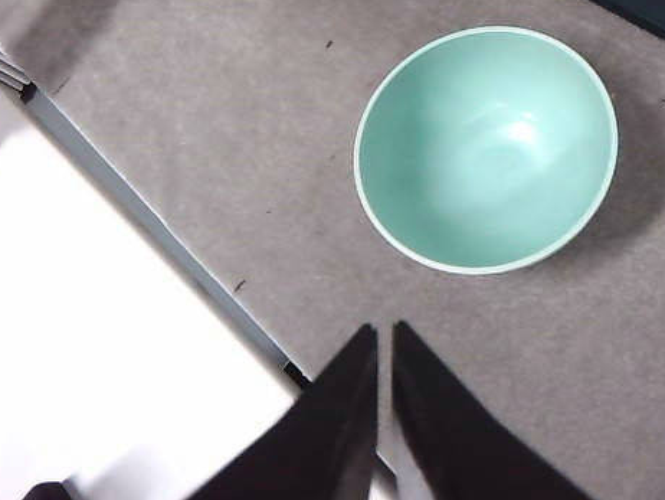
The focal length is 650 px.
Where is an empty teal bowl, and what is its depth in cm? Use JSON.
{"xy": [488, 149], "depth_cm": 34.4}
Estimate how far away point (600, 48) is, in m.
0.348
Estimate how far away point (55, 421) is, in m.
0.383
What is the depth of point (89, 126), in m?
0.449
